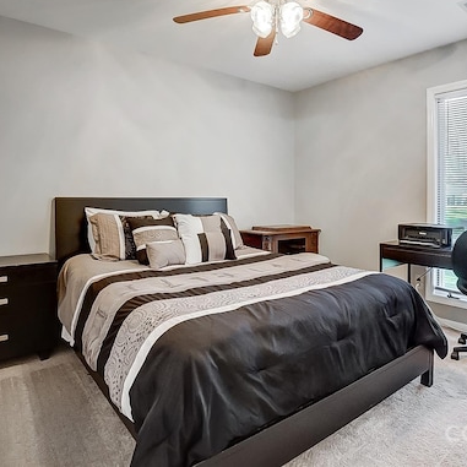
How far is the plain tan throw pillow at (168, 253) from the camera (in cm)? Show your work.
Opposite edges: (147, 256), (184, 250)
True size: about 28.6 cm
Size in pixels = sqrt((184 - 147)^2 + (256 - 250)^2) = 37 px
Focal length: about 370 px
Depth = focal length * true size / size in pixels = 370 * 28.6 / 37 = 286.0 cm
